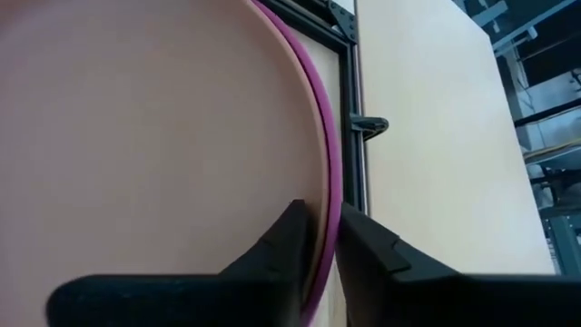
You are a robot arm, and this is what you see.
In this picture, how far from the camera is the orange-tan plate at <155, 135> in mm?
Approximately 142 mm.
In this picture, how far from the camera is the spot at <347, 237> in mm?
Approximately 86 mm.
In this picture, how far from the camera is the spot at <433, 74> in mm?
Approximately 636 mm.
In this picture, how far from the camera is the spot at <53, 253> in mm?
Approximately 130 mm.
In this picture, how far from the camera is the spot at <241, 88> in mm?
Approximately 126 mm.
